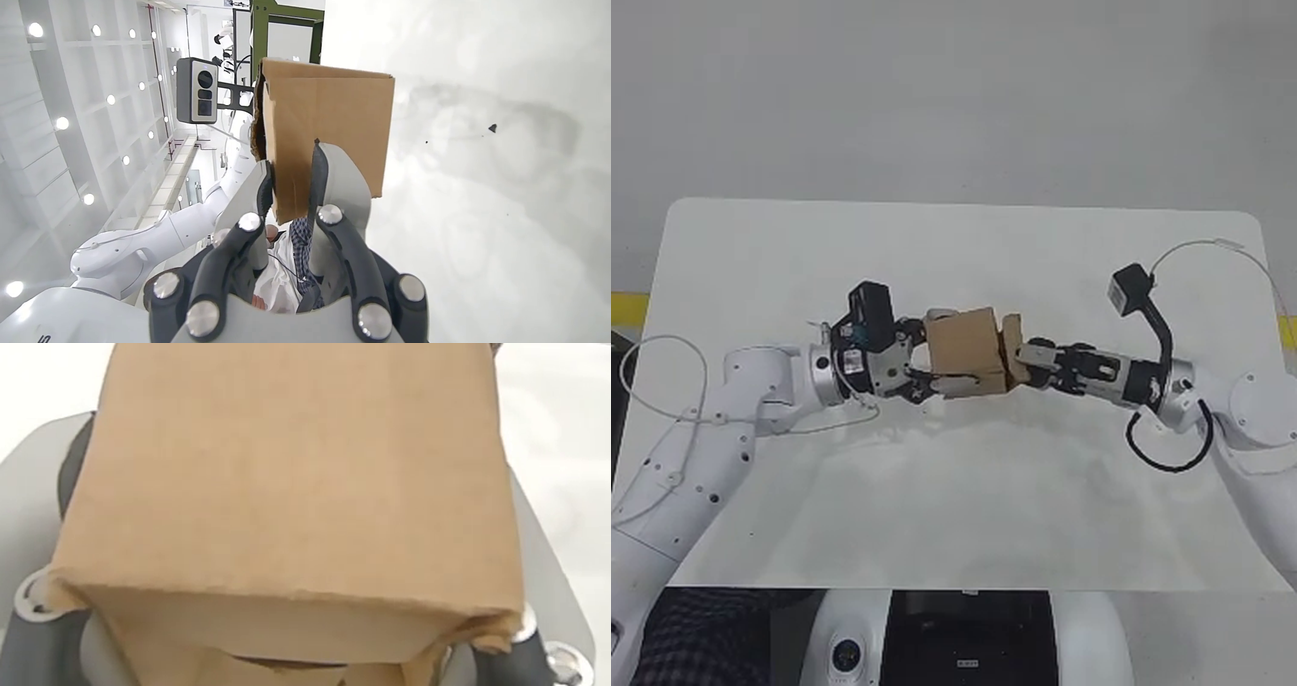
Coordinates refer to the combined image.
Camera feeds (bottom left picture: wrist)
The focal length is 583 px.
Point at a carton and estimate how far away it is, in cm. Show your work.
Position in the image: (291, 458)
Edge pixels: (82, 462), (521, 544)
Apparent size = √((521 − 82)² + (544 − 462)²) = 447 px
Actual size ≈ 7.4 cm
Distance from the camera = focal length × actual size ÷ apparent size = 583 × 7.4 ÷ 447 = 9.7 cm
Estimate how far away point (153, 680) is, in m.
0.108
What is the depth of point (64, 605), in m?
0.091
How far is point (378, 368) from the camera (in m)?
0.112
